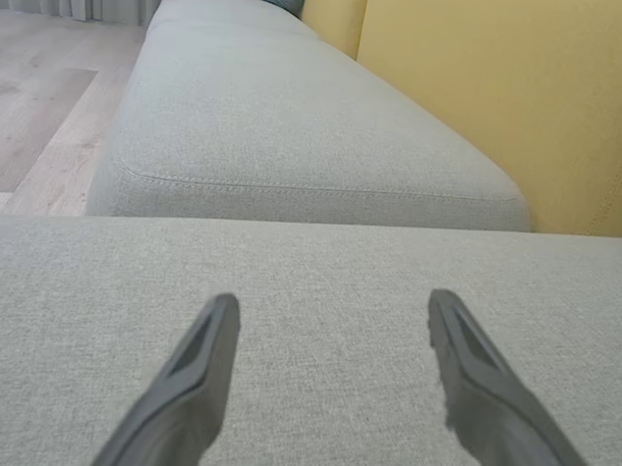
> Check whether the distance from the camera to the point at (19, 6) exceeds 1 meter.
yes
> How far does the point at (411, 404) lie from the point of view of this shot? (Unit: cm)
21.3 centimeters
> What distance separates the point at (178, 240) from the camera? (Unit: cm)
33.4 centimeters
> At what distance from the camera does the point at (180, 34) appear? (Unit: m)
1.139 meters
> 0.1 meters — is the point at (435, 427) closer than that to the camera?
no
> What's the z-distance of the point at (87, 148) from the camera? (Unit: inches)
54.2 inches
